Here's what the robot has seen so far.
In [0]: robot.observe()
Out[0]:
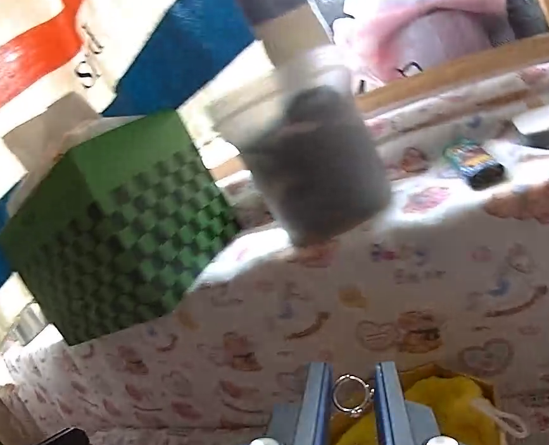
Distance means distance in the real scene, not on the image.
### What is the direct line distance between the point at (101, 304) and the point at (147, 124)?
14.3cm.

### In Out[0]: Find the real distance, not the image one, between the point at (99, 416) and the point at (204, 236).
32.9cm.

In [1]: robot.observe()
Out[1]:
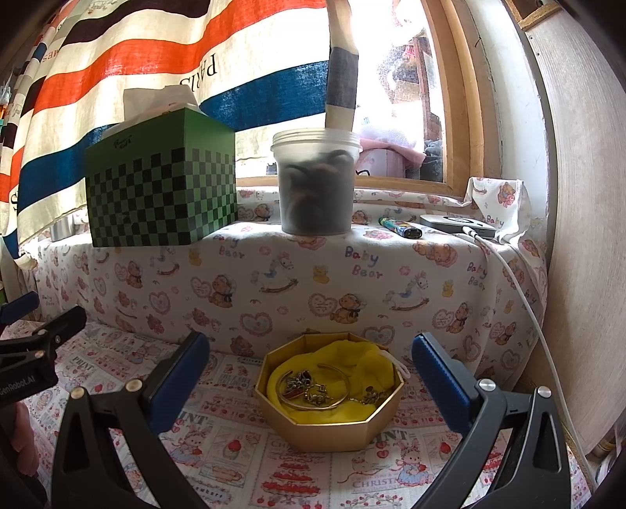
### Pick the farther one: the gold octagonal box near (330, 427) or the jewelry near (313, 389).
The jewelry.

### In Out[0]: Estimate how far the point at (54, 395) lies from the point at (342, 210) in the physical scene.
50.2cm.

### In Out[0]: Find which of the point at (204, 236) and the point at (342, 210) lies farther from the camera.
The point at (204, 236).

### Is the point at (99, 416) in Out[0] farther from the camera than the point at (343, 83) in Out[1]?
Yes.

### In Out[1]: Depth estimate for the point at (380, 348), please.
21.2cm.

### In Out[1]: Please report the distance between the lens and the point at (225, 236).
22.5cm.

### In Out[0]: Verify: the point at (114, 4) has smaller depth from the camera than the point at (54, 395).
Yes.

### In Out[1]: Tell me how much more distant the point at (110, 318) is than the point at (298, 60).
8.3cm.

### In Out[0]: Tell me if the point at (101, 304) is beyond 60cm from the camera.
No.

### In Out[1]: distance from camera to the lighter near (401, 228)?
23.2cm.

